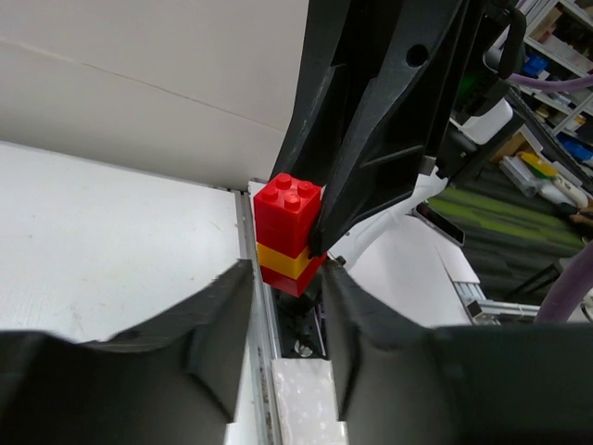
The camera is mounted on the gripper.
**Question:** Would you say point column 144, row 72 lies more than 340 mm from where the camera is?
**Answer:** yes

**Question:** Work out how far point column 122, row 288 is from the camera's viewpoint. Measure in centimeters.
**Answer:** 50.7

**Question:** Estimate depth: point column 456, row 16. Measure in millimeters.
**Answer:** 133

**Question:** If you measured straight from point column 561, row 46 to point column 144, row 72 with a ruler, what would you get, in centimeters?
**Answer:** 463.8

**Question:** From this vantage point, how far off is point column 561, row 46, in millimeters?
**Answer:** 3742

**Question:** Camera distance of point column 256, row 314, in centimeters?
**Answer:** 57.8

